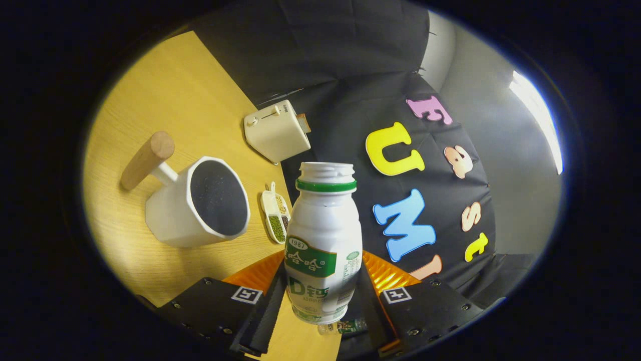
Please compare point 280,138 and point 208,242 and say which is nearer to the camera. Point 208,242
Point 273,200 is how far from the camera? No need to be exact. 417 mm
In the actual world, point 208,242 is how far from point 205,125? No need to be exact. 275 mm
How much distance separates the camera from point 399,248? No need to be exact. 666 mm
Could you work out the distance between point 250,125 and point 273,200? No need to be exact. 256 mm
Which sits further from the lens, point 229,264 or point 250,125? Point 250,125
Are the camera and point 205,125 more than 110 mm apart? Yes
